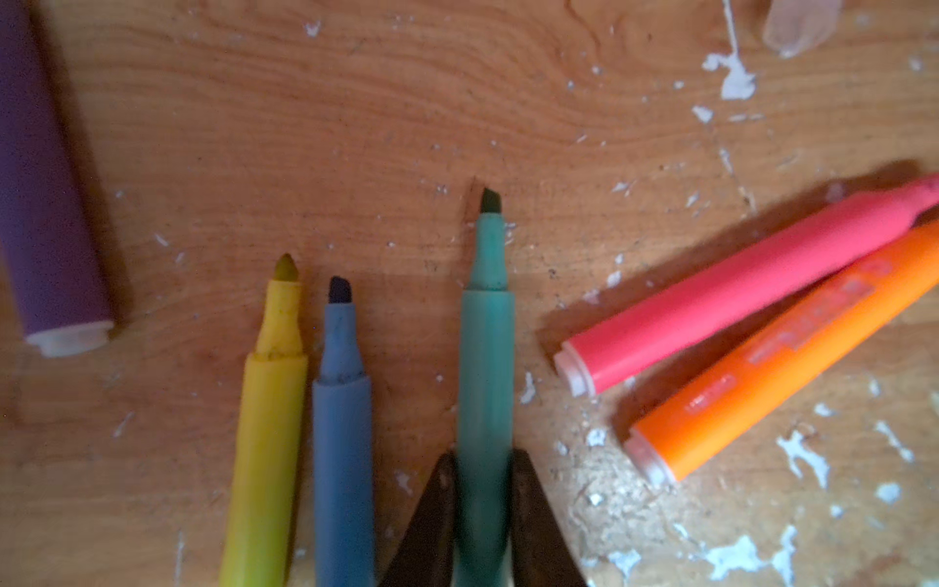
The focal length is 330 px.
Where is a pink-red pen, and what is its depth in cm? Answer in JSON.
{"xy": [736, 300], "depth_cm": 8.9}
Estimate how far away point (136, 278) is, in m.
0.099
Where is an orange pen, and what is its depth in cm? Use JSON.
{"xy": [793, 366], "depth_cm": 8.7}
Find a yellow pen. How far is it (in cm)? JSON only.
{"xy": [269, 432], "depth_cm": 8.7}
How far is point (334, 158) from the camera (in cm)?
10.0
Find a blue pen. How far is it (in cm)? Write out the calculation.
Location: (341, 446)
Opposite edges: (313, 432), (371, 431)
Size in the image = sqrt((371 - 313)^2 + (432 - 431)^2) = 58 px
Physical size ≈ 1.5 cm
Depth = focal length * physical size / size in the image = 330 * 1.5 / 58 = 8.5 cm
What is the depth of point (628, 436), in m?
0.099
